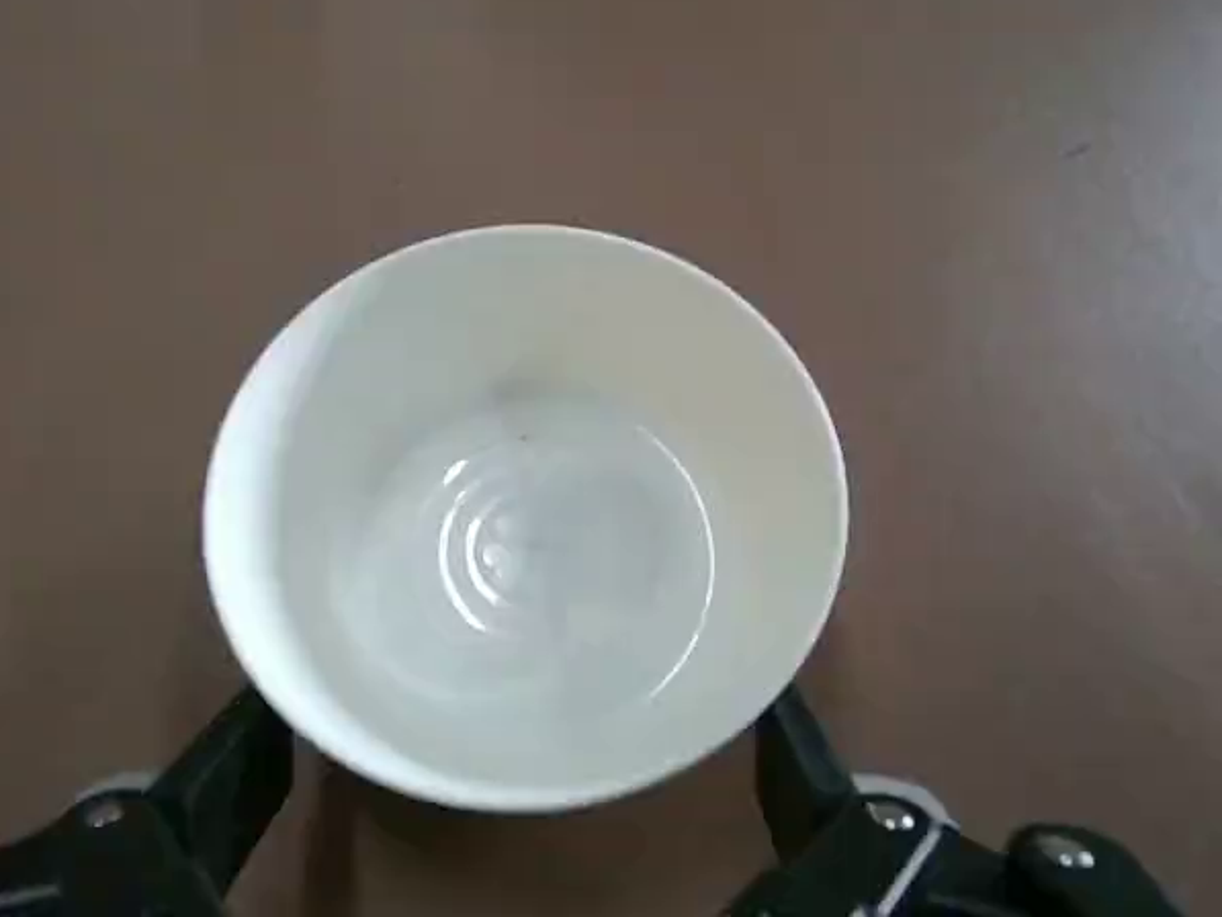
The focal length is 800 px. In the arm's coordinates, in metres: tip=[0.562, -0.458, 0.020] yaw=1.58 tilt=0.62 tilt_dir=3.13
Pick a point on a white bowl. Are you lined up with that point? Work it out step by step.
White bowl: at (525, 518)
Where the gripper would land, going straight down: (530, 701)
Offset right in the picture ≈ -0.003 m
Offset up in the picture ≈ 0.042 m
Picture right, in the arm's axes = (cos(yaw), sin(yaw)) = (cos(1.58), sin(1.58)) = (-0.009, 1.000)
Picture up, in the arm's axes = (-sin(yaw), cos(yaw)) = (-1.000, -0.009)
Move = offset right · picture right + offset up · picture up = -0.003 · (-0.009, 1.000) + 0.042 · (-1.000, -0.009) = (-0.042, -0.003) m
Goal = tip + move = (0.562, -0.458) + (-0.042, -0.003) = (0.520, -0.461) m
Distance to move = √((-0.042)² + (-0.003)²) = 0.042 m
Lined up (within 0.02 m)? 0.042 ≥ 0.02, so no
